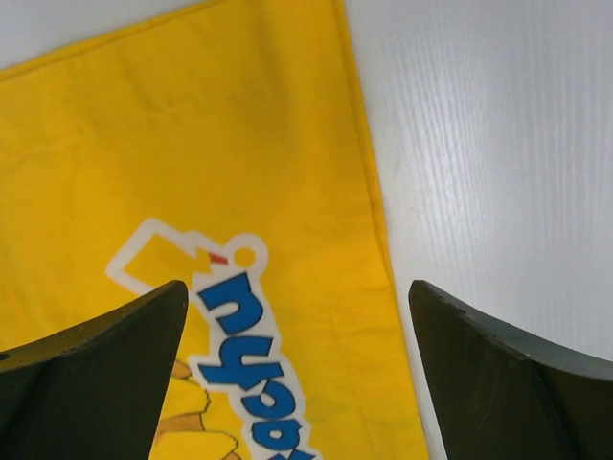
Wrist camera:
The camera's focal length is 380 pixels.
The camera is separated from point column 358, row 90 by 0.201 metres.
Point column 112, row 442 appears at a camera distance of 0.091 metres.
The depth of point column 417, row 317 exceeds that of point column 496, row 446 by 0.057 metres.
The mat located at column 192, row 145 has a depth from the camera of 0.218 metres.
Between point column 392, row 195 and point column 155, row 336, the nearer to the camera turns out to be point column 155, row 336.
